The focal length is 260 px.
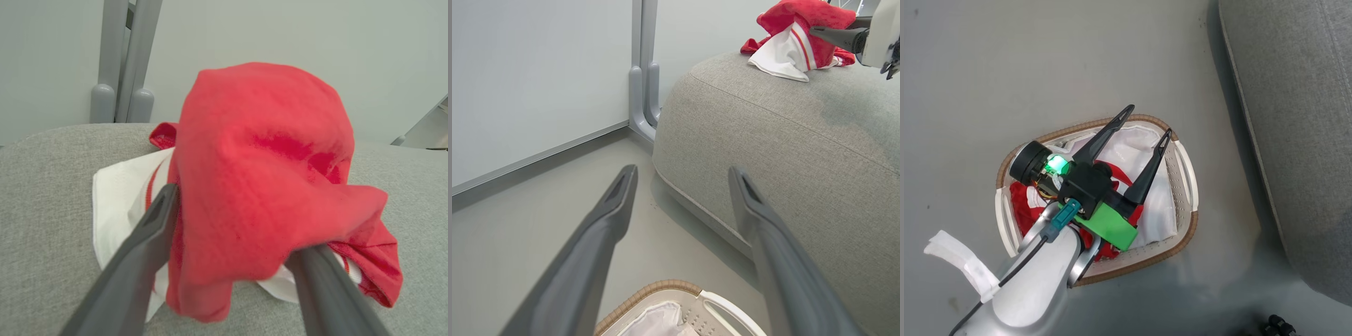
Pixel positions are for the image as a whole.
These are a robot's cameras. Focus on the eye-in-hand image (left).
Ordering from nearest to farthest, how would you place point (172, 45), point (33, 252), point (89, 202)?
point (33, 252) < point (89, 202) < point (172, 45)

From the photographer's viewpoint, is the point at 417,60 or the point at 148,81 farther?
the point at 417,60

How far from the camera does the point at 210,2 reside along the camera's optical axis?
44.1 cm

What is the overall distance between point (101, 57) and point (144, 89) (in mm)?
92

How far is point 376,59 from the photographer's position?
640 millimetres

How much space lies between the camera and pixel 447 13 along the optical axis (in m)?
0.602

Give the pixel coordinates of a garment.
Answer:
(257, 181)

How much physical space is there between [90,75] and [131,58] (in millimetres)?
77

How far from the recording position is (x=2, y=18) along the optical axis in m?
0.356

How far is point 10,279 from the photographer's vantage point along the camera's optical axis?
125mm

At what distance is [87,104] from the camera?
1.592ft

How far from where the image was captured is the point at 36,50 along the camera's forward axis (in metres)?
0.398

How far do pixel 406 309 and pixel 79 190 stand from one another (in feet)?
0.791

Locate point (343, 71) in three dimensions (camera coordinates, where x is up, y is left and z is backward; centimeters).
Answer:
(22.8, -28.3, -63.4)

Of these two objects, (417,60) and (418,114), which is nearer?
(417,60)

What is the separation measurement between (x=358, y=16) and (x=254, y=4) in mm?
236

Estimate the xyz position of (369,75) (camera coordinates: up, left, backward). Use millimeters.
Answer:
(234, -364, -669)

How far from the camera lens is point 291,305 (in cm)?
14.8
